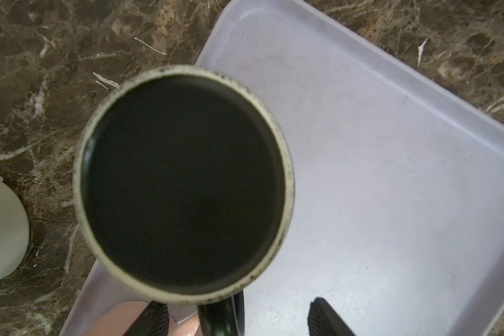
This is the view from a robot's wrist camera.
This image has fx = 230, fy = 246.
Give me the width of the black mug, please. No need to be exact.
0.08 metres
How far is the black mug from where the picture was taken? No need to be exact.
0.08 metres
